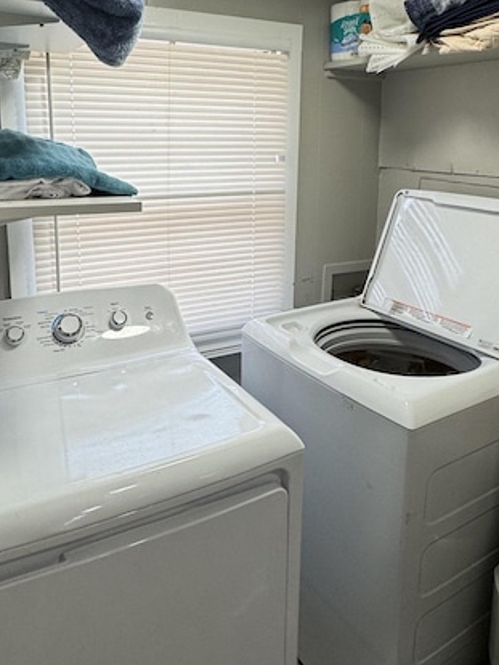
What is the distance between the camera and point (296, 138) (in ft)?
7.51

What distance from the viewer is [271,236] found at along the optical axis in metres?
2.47

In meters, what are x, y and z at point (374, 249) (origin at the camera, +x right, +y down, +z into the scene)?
(0.63, -0.44, 2.72)

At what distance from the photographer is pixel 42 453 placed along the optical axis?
3.81 ft

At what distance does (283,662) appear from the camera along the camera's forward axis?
1443 millimetres

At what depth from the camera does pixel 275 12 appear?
2059 mm

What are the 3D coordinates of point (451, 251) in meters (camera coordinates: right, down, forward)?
(0.77, -0.33, 2.07)

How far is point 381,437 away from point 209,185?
4.15 ft

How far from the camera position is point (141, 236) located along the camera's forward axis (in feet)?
7.14

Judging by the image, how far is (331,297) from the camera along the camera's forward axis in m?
2.69

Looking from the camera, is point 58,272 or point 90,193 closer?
point 90,193

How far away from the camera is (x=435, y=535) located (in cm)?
161

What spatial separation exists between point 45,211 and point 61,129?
3.17 feet

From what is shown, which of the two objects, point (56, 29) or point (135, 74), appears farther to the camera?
point (135, 74)

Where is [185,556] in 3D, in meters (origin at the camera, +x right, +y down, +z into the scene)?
(-0.13, 0.42, 1.17)

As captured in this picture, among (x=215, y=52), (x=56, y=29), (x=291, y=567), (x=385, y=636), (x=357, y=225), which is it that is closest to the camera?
(x=56, y=29)

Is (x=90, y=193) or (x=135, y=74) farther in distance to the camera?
(x=135, y=74)

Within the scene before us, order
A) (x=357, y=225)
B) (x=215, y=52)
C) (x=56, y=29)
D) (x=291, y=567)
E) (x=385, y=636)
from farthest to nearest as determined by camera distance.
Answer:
(x=357, y=225)
(x=215, y=52)
(x=385, y=636)
(x=291, y=567)
(x=56, y=29)

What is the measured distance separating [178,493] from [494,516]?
109 centimetres

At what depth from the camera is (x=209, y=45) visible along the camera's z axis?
201 centimetres

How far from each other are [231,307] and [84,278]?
69 cm

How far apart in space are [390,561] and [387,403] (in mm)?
420

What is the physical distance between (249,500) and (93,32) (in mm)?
992
